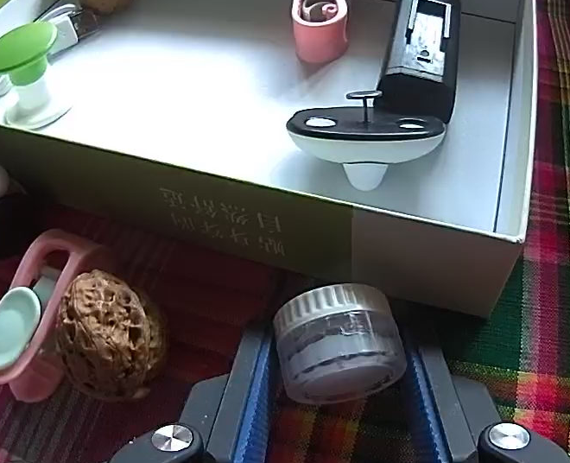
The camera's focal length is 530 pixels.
From this vantage point, how far off is the point at (87, 199)? Round it. -> 6 inches
Report the depth value at the ribbed white lid @ (334, 301). Round it. -> 4 inches
Is the point at (142, 13) more than 4 inches from where the picture was taken? -> yep
Determine whether the point at (559, 177) is positioned farther from the camera than the point at (295, 227). -> yep
Pick the farther one: the point at (465, 113) or the point at (107, 184). -> the point at (465, 113)
Is the brown wrinkled walnut @ (108, 336) at less than 2 inches from the camera? -> nope
distance from the point at (465, 113) to the brown wrinkled walnut @ (108, 336)? Round it. -> 5 inches
Say how far the ribbed white lid @ (334, 301) is from the point at (107, 184). Round it. -> 3 inches
